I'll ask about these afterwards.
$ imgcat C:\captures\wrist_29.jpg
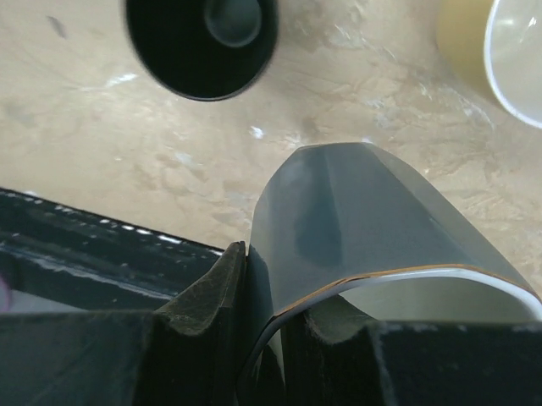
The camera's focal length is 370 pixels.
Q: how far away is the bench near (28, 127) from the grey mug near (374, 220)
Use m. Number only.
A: 0.286
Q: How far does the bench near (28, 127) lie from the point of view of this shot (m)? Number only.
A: 0.278
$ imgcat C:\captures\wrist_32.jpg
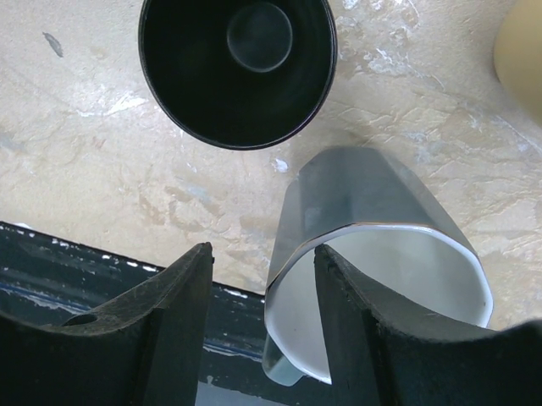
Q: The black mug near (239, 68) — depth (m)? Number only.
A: 0.198
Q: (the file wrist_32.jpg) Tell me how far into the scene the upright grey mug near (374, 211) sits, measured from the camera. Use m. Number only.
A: 0.126
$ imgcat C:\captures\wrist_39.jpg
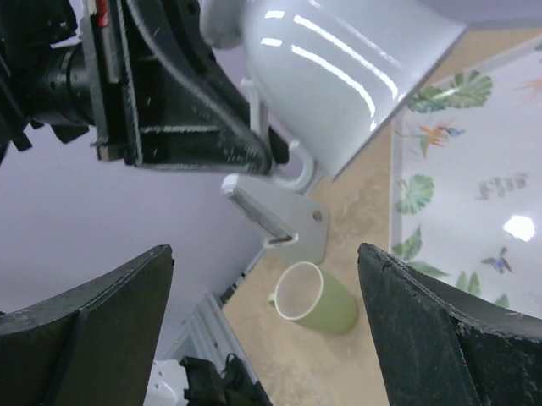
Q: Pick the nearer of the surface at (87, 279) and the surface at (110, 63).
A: surface at (110, 63)
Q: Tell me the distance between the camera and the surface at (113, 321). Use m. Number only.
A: 0.090
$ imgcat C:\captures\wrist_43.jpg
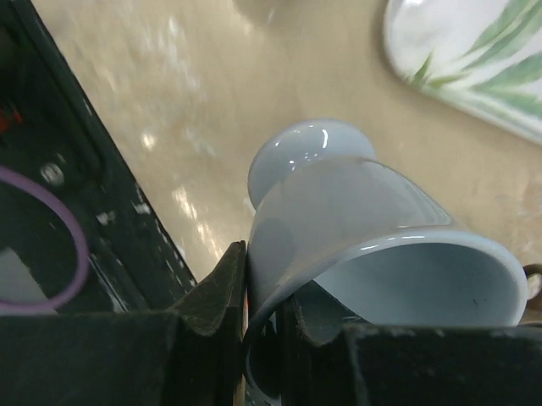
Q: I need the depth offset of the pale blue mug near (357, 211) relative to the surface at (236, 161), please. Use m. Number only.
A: -0.173
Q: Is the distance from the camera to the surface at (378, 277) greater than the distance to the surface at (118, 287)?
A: No.
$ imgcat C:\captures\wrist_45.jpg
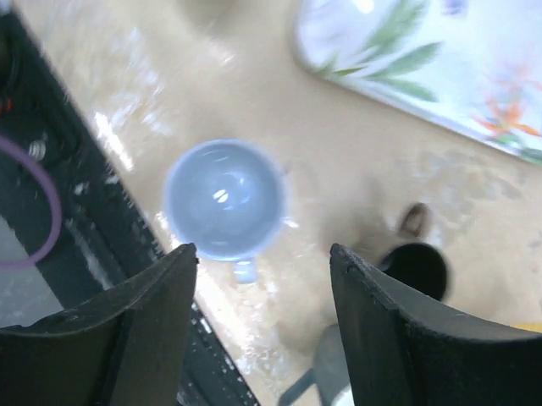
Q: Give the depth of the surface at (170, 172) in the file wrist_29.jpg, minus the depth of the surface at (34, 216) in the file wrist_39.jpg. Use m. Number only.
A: -0.310
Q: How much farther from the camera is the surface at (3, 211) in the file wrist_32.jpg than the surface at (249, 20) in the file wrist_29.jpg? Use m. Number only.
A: 0.045
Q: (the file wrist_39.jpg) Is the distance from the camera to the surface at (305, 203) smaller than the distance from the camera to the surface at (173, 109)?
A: No.
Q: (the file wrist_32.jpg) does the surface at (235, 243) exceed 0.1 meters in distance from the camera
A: Yes.
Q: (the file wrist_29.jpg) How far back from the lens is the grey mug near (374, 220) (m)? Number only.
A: 0.101
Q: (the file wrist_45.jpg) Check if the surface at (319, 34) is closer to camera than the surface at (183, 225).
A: No.
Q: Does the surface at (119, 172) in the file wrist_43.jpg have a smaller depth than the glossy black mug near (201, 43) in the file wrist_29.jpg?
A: No.
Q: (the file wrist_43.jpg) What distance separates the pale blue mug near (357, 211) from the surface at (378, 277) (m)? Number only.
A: 0.068
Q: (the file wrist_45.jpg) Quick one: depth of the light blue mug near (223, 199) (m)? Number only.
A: 0.320
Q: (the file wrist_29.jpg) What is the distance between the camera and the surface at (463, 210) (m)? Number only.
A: 0.275
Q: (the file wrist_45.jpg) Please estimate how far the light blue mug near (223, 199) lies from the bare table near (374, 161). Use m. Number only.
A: 0.150
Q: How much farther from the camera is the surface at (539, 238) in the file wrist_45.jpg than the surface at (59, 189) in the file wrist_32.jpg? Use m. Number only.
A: 0.124
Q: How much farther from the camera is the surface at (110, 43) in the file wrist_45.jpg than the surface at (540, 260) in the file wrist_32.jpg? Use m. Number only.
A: 0.076
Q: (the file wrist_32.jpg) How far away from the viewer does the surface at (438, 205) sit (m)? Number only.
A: 0.150
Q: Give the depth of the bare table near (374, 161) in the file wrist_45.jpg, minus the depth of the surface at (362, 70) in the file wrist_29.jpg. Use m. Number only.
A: 0.119
